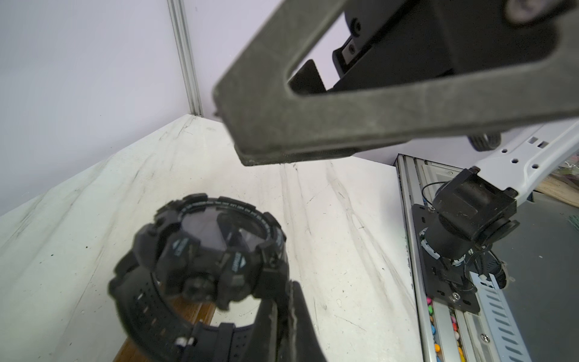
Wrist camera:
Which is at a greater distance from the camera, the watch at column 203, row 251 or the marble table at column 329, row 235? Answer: the marble table
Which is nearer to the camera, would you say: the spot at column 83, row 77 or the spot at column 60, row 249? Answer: the spot at column 60, row 249
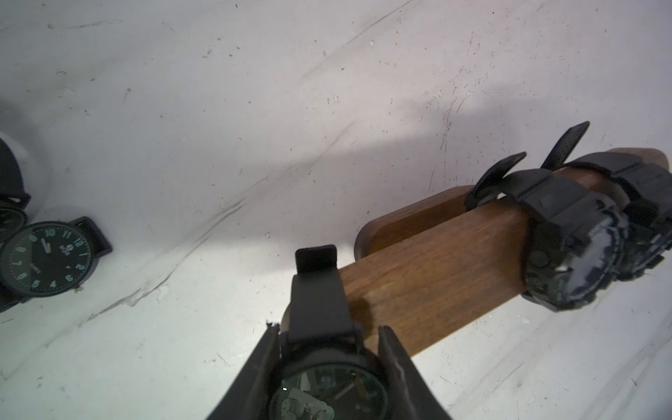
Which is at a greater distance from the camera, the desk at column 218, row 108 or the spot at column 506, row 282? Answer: the desk at column 218, row 108
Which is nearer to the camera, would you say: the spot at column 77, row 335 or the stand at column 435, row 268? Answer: the stand at column 435, row 268
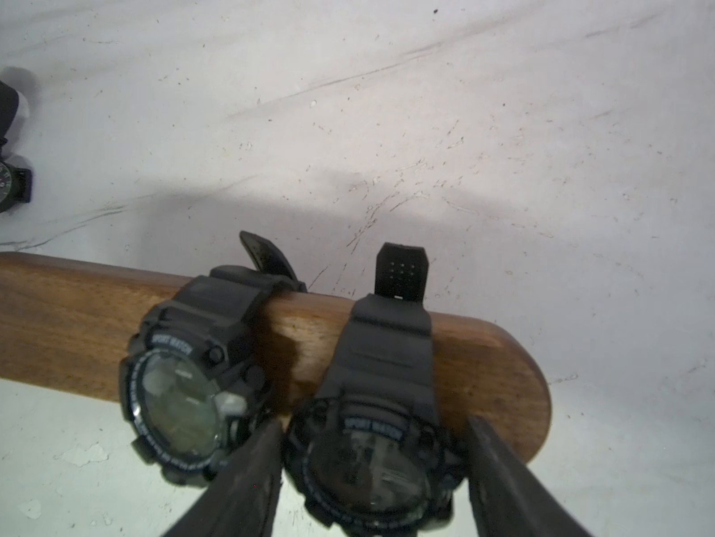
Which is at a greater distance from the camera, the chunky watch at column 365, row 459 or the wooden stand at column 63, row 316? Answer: the wooden stand
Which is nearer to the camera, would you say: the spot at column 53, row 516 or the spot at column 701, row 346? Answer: the spot at column 701, row 346
